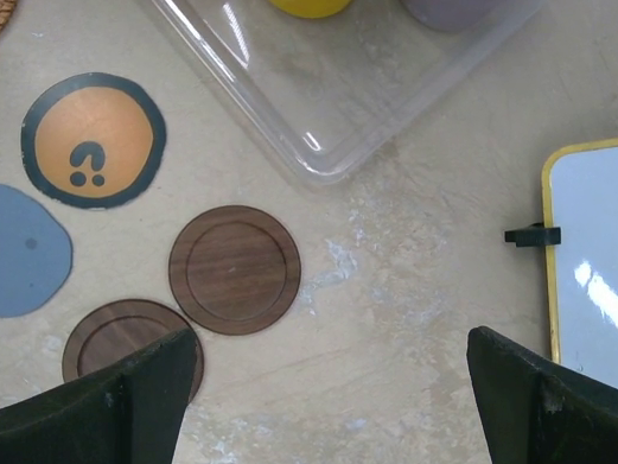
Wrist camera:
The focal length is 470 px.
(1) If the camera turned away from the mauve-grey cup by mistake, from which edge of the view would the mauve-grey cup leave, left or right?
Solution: Right.
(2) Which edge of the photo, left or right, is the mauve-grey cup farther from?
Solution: Left.
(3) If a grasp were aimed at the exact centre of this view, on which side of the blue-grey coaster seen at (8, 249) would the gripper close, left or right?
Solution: Right.
